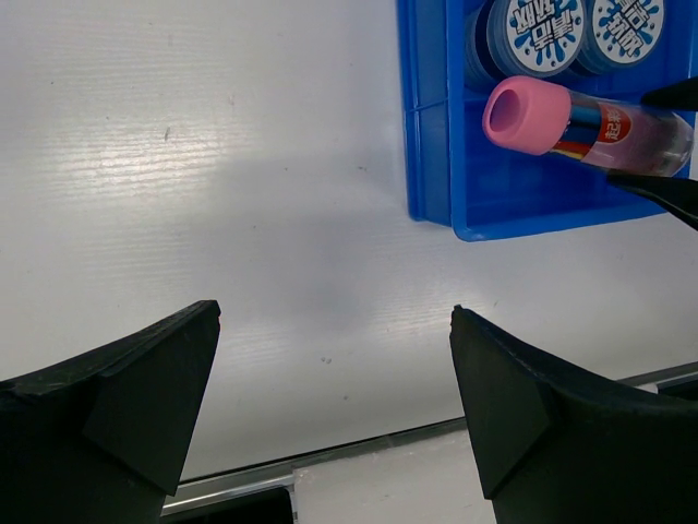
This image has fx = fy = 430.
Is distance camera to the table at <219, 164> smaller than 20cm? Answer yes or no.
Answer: No
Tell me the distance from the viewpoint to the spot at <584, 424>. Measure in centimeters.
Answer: Roughly 6.4cm
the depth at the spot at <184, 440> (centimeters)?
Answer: Roughly 12.2cm
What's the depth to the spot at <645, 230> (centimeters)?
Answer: Roughly 42.7cm
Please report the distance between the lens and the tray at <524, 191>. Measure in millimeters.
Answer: Roughly 374mm
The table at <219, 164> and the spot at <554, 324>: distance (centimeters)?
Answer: Roughly 34.2cm
